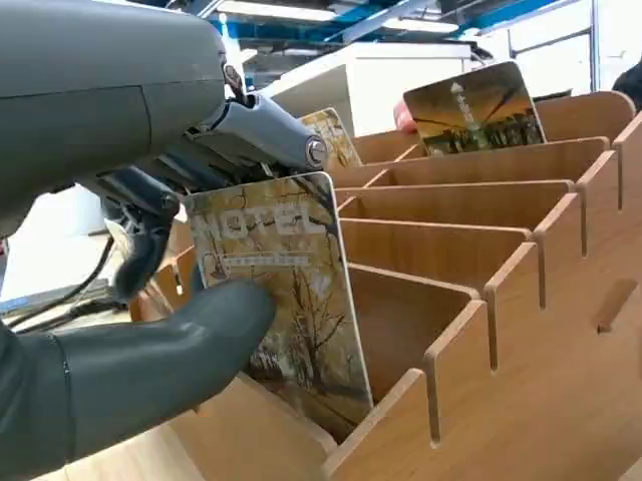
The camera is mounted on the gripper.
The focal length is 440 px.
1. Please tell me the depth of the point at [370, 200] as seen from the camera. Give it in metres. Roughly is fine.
0.17
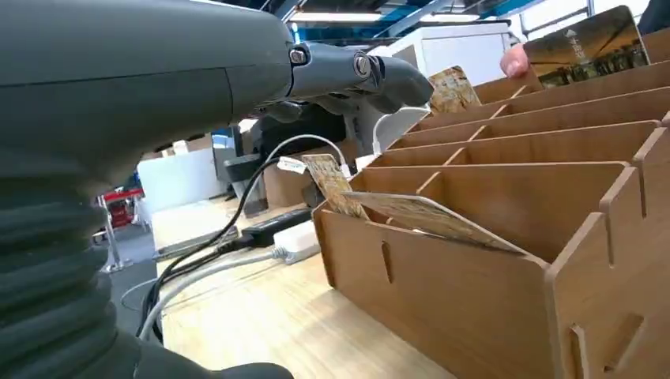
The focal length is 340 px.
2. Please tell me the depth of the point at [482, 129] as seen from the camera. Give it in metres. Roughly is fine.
0.17
